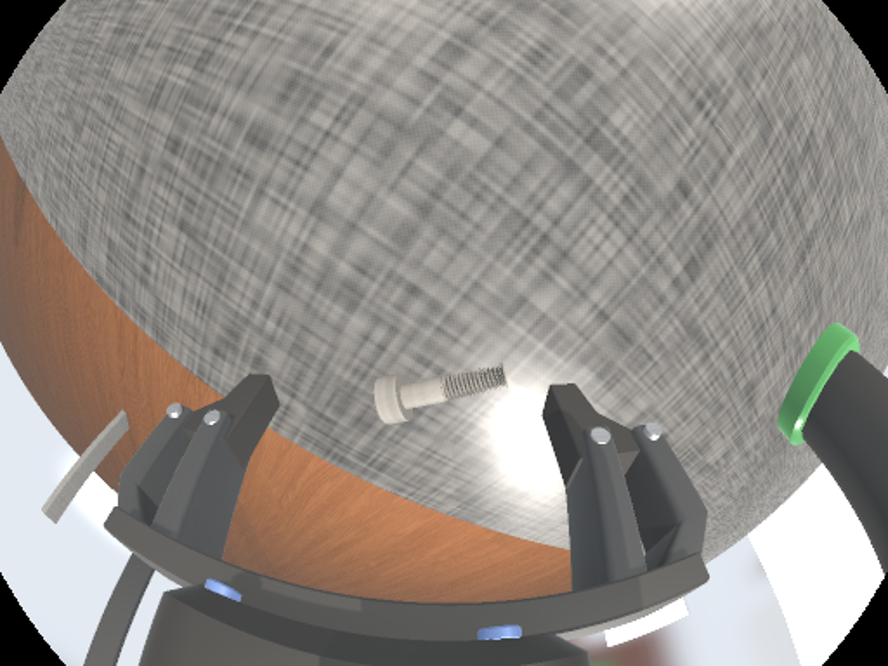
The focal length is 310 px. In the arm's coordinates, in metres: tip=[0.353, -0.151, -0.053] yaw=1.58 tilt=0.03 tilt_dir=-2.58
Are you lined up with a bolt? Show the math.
Bolt: at (432, 391)
Going straight down, the gripper lands at: (411, 363)
Gap right in the image ≈ 0.008 m
Gap up in the image ≈ -0.002 m
Image right, in the arm's axes = (cos(yaw), sin(yaw)) = (cos(1.58), sin(1.58)) = (-0.009, 1.000)
Image up, in the arm's axes = (-sin(yaw), cos(yaw)) = (-1.000, -0.009)
Move = gap right × image right + gap up × image up = 0.008 × (-0.009, 1.000) + (-0.002) × (-1.000, -0.009) = (0.002, 0.008) m
Goal = tip + move = (0.353, -0.151) + (0.002, 0.008) = (0.355, -0.143) m
Length of the move = √(0.002² + 0.008²) = 0.008 m
Lined up (within 0.02 m)? 0.008 < 0.02, so yes
